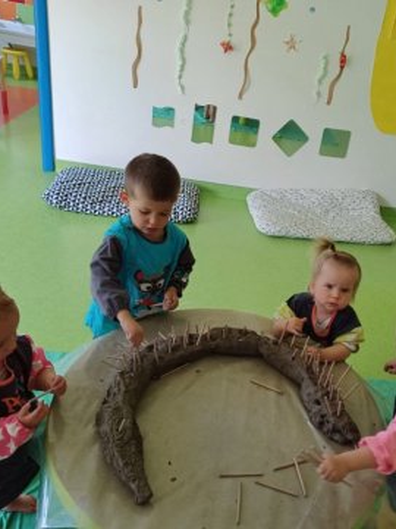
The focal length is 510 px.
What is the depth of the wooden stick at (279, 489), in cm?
108.2
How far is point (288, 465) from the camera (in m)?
1.144
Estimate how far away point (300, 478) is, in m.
1.112
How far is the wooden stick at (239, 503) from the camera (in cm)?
103.8
